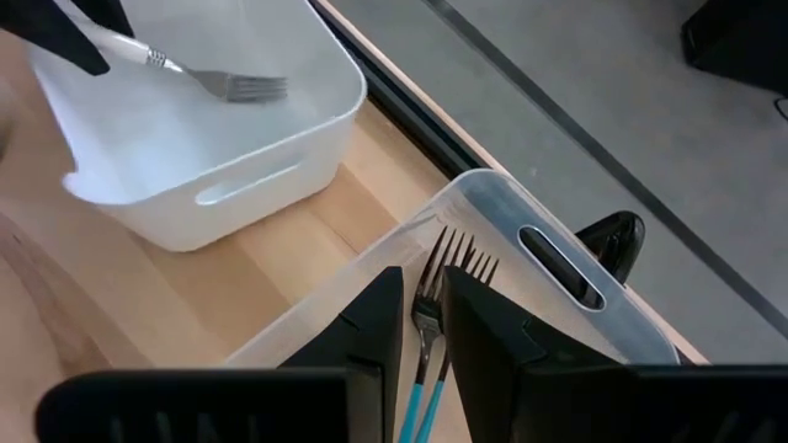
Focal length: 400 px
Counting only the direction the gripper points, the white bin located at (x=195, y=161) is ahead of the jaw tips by 155 mm.
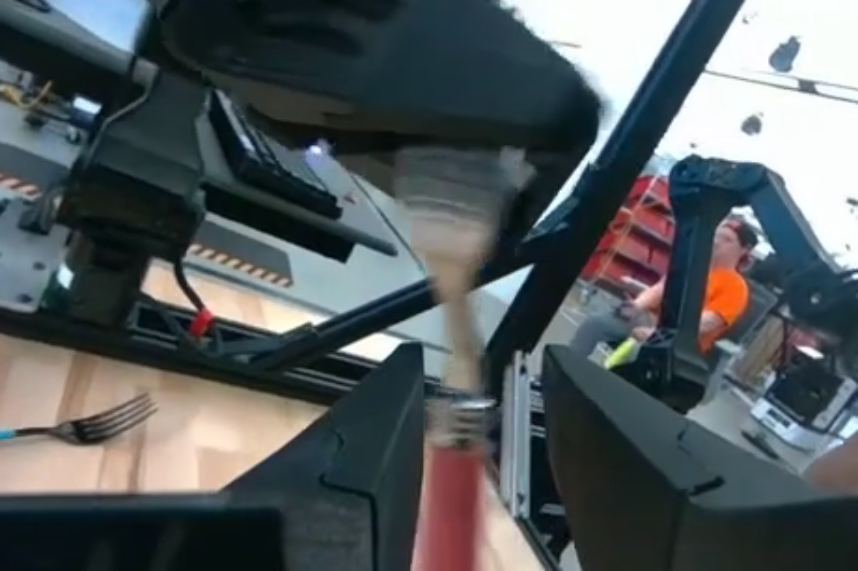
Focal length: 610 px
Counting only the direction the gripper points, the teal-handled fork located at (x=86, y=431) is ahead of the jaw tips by 214 mm.
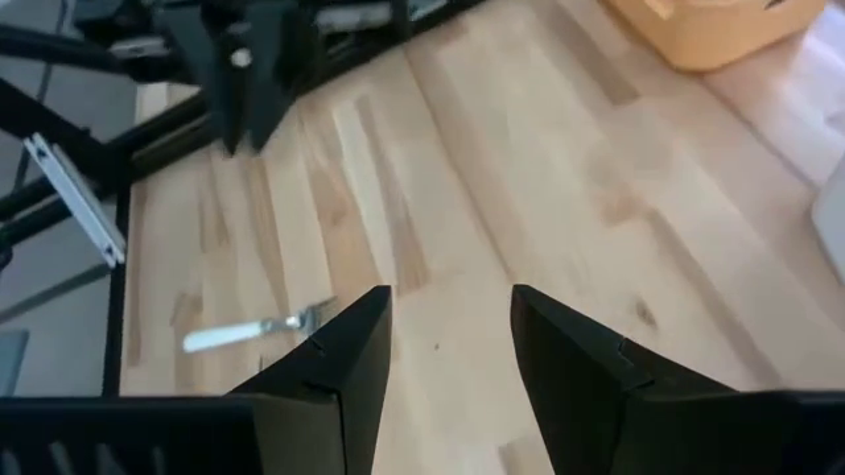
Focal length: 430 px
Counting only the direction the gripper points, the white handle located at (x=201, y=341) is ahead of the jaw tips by 233 mm.
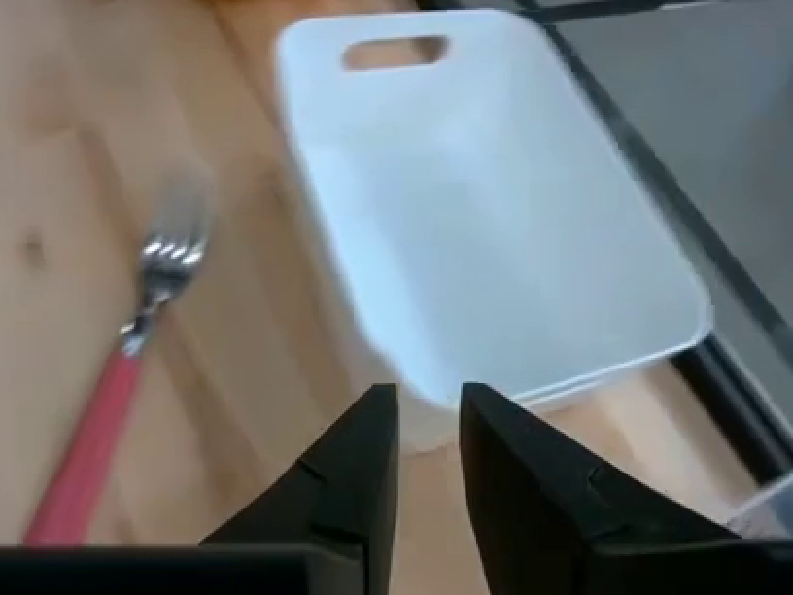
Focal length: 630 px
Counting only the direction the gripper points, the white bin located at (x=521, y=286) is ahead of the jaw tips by 216 mm.
